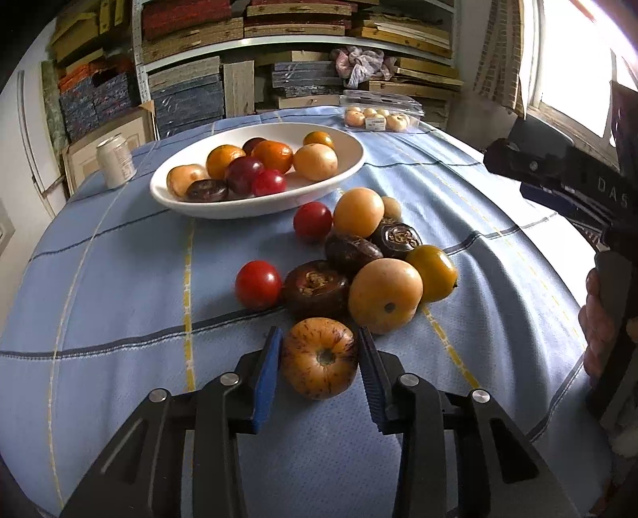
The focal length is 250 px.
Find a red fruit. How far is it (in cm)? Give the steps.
Location: (313, 218)
Endpoints: (312, 201), (312, 242)
Size in pixels = 242 - 201 = 41 px
Actual size ~ 3.2 cm
Depth = focal length * actual size / size in pixels = 250 * 3.2 / 41 = 19.5 cm
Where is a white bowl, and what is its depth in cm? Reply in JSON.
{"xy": [302, 191], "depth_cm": 18.3}
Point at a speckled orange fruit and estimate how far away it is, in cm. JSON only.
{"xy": [224, 153], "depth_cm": 22.8}
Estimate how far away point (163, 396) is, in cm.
6.1
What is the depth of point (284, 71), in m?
0.963
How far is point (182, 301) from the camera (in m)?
0.157
